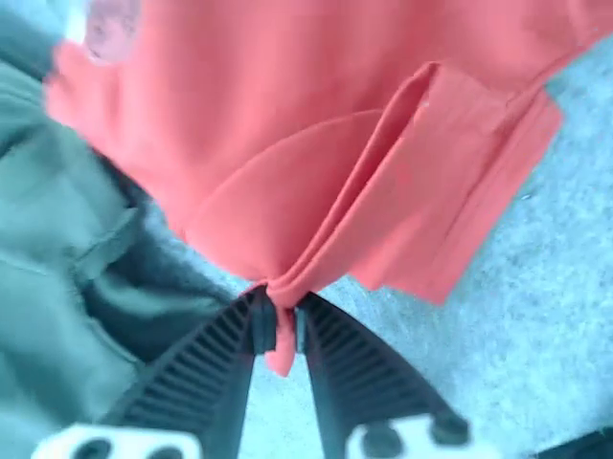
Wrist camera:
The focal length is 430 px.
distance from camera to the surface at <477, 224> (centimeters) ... 19
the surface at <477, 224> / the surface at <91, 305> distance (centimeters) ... 17
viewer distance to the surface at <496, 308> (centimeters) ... 23
